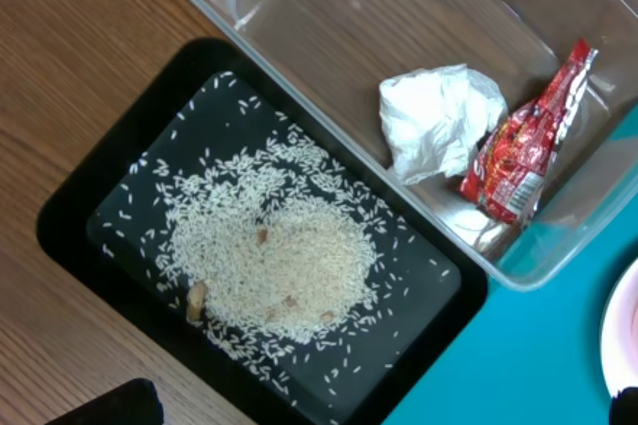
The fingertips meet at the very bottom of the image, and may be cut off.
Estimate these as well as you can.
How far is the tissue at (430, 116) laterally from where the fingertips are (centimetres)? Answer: 2.8 centimetres to the right
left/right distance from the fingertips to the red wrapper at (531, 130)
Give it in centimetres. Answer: 9.6 centimetres to the right
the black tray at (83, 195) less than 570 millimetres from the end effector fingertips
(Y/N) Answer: Y
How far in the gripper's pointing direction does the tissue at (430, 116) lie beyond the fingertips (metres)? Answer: 0.246 metres
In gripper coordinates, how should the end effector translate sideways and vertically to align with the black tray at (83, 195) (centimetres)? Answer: 21.6 centimetres to the left, then 4.5 centimetres down
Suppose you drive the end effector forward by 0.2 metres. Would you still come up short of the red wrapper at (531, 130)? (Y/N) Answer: Y
